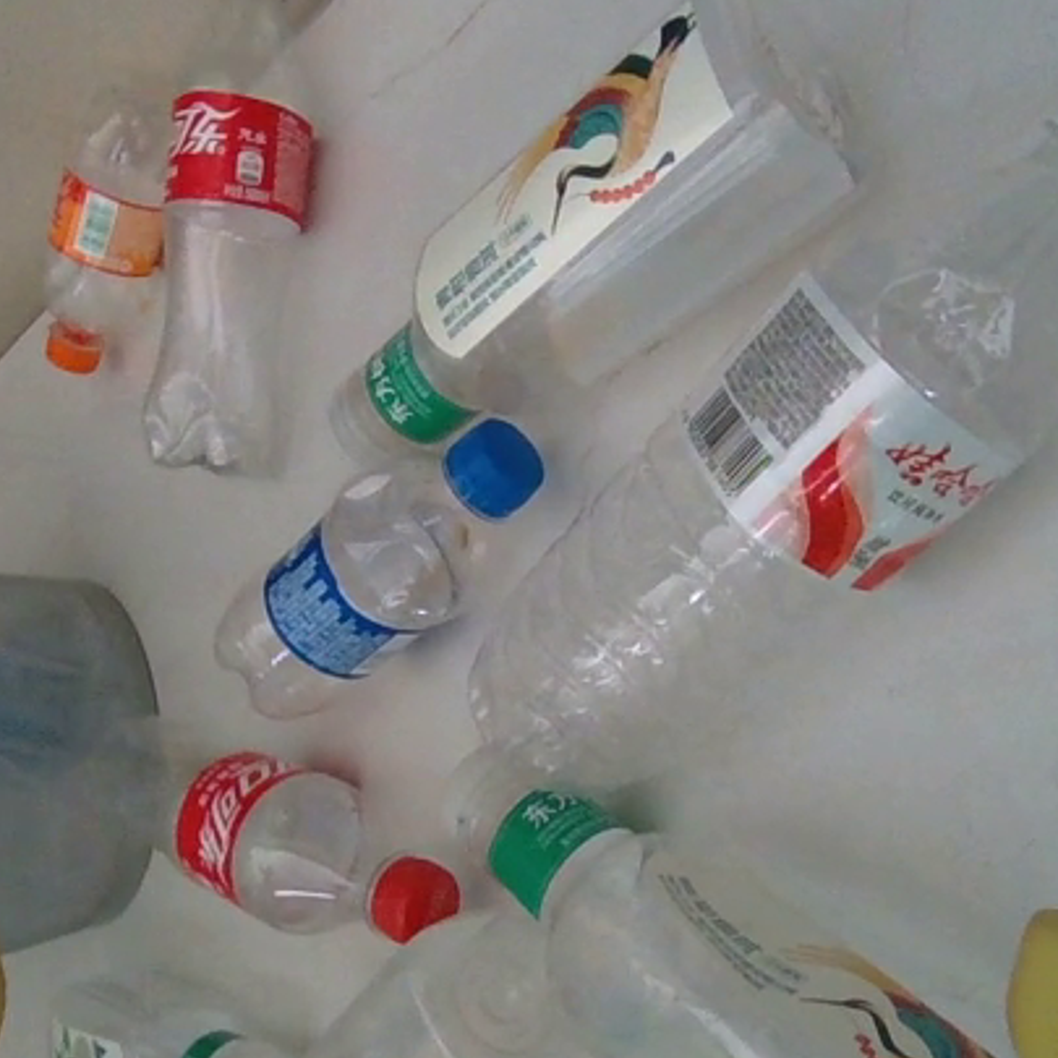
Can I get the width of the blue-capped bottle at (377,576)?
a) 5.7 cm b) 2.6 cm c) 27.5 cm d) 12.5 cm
a
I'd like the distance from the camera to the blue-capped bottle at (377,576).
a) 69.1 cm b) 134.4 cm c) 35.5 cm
c
